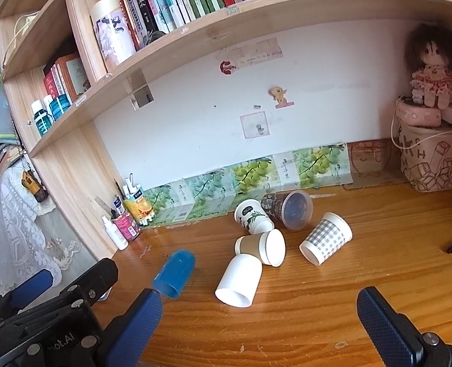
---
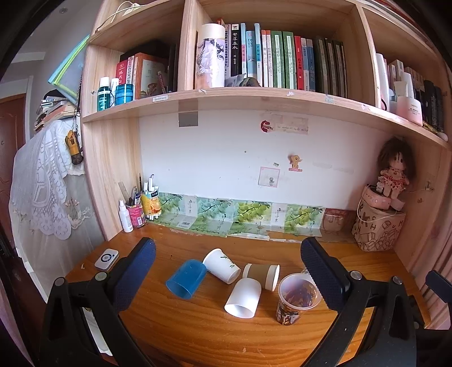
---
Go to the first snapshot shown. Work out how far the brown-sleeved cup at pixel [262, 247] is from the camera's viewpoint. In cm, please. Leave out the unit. 41.4
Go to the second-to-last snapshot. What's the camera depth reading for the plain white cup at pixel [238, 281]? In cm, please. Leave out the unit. 37.3
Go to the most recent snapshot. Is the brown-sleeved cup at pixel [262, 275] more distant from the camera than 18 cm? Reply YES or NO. YES
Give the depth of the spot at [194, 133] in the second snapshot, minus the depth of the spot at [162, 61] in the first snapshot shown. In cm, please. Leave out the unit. 20.4
